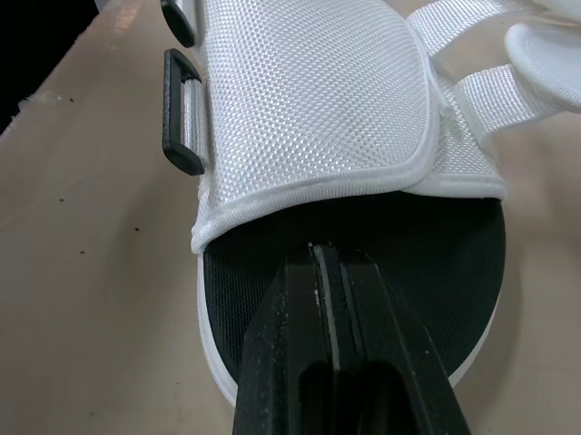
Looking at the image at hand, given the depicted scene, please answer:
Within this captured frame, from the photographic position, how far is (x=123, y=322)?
10.7 centimetres

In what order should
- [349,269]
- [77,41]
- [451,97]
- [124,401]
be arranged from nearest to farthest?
[349,269] → [124,401] → [451,97] → [77,41]

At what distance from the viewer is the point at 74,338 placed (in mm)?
104

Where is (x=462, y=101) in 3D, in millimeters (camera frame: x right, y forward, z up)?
(60, 124, 41)

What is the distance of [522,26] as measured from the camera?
0.116 metres

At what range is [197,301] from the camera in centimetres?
11.1

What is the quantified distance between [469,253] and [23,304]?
14.0cm

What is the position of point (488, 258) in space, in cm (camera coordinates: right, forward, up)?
(6.2, 11.0, -1.3)

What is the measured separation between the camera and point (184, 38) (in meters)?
0.112

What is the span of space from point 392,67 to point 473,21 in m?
0.045

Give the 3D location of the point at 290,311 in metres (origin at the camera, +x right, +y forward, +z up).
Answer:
(0.000, 0.063, -0.017)

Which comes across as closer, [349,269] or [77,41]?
[349,269]

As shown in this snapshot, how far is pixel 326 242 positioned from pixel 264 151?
0.097ft

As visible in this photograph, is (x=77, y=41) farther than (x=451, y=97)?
Yes

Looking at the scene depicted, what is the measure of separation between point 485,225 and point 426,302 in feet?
0.120

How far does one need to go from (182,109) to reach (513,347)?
0.123 meters

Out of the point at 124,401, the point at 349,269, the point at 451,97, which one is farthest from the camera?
the point at 451,97

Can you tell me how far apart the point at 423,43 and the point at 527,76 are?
0.042 m

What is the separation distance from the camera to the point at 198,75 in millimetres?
109

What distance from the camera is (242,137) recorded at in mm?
95

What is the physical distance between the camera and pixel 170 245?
4.88 inches

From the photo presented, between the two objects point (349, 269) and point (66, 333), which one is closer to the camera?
point (349, 269)

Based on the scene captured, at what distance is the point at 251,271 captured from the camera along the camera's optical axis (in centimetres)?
9.4
